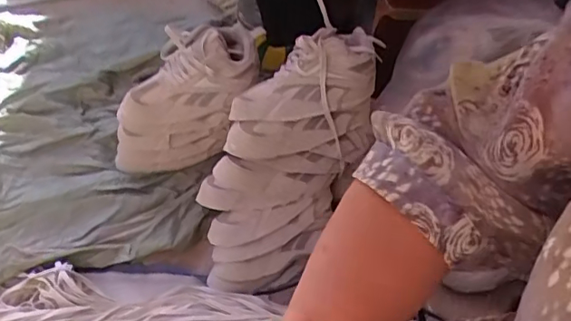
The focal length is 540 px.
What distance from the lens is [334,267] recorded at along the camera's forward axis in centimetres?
27.8

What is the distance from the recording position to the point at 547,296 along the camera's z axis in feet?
0.71

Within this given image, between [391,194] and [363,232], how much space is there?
0.02m

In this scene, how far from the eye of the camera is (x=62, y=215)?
943 millimetres

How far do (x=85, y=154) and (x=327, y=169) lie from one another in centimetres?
51.3

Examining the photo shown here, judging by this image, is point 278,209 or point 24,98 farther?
point 24,98

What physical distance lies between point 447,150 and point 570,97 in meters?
0.06

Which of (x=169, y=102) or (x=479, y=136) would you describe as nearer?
(x=479, y=136)

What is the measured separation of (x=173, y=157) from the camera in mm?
1049

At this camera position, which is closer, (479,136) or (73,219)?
(479,136)

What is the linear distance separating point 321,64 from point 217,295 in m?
0.38

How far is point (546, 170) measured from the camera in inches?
10.26

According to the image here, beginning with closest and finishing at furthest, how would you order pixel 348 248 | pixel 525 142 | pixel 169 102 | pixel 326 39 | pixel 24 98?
pixel 525 142, pixel 348 248, pixel 326 39, pixel 169 102, pixel 24 98

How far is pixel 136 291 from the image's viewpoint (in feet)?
2.90

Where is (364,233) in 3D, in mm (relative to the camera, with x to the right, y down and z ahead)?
(41, 37, 279)

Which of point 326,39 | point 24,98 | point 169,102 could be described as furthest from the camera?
point 24,98

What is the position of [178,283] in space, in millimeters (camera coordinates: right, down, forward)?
(-177, 202, 895)

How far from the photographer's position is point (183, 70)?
0.90 m

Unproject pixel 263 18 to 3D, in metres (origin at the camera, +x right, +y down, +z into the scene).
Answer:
(-0.045, -0.286, 1.096)

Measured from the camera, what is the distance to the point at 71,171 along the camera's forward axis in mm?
1056

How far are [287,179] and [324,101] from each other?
0.13 m

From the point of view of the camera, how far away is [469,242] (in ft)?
0.94

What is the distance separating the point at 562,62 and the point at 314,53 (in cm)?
56.8
